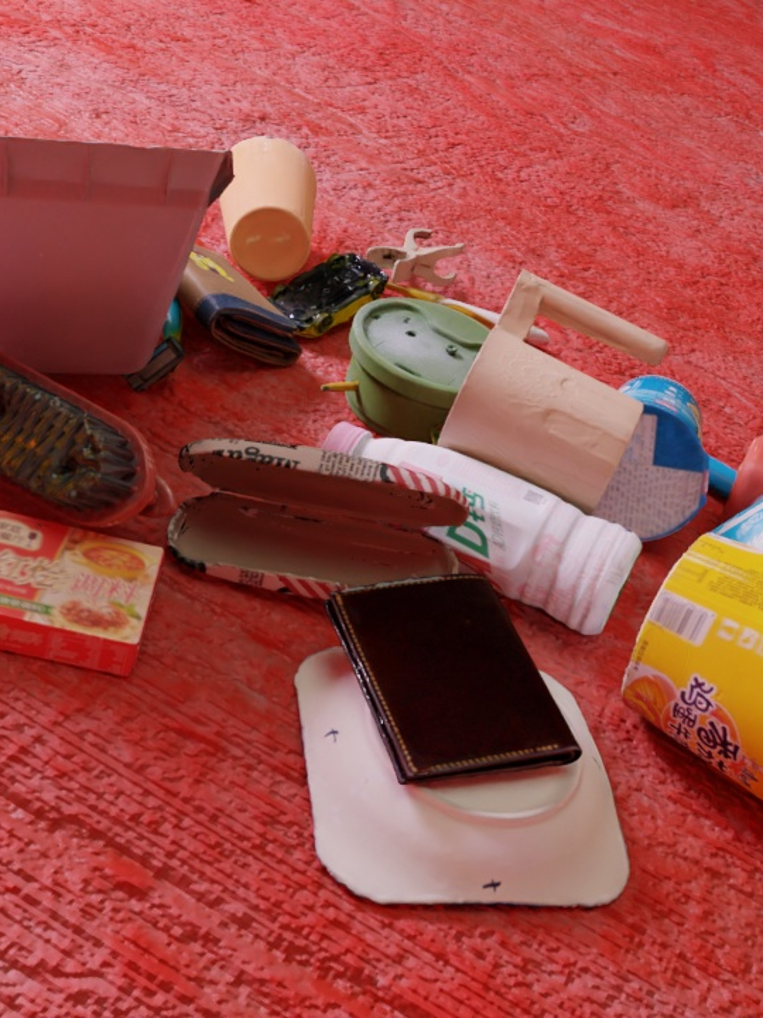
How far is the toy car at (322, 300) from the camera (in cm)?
95.9
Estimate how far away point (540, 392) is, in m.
0.755
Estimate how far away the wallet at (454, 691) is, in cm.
64.6
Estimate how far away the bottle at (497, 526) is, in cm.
77.5
